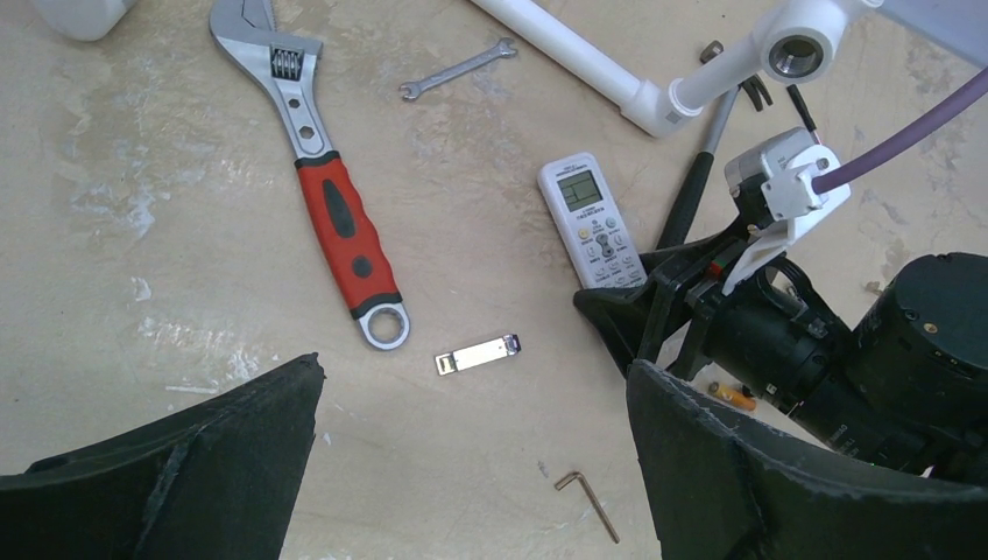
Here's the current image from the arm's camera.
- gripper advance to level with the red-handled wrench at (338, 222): 0.159 meters
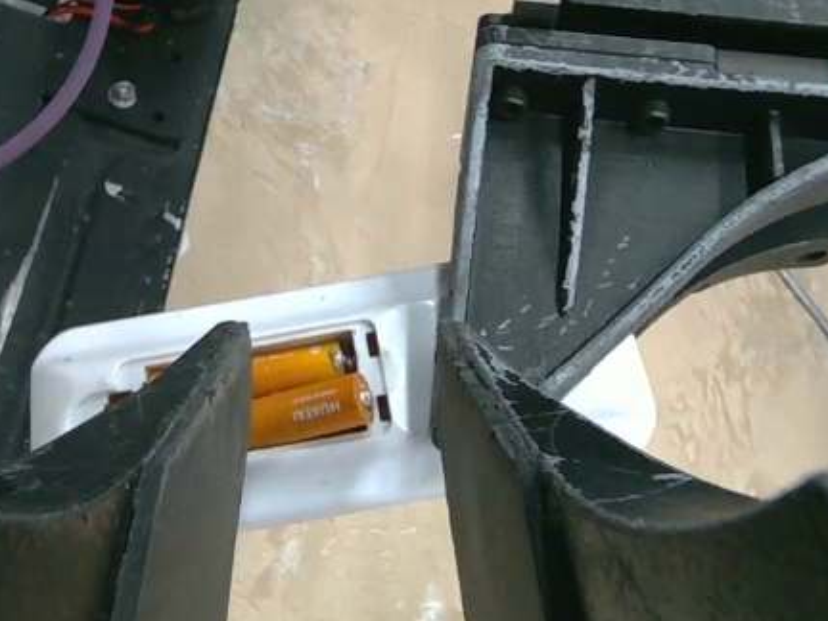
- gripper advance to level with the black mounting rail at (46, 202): 0.168 meters
